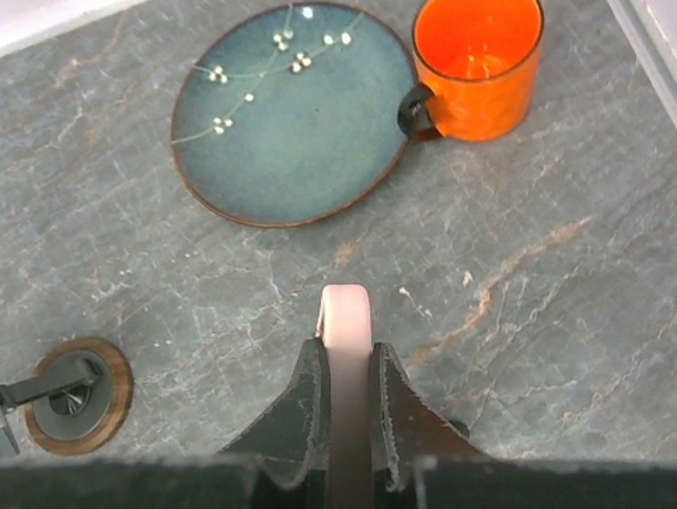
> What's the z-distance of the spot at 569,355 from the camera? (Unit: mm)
Around 366mm.
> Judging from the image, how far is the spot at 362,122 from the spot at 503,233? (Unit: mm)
Looks like 147mm.
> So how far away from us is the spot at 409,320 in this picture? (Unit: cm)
Depth: 40.1cm.
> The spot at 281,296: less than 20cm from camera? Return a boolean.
false
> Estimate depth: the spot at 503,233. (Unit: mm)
That's 406mm.
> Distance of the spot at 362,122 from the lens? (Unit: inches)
I'd say 17.9in.
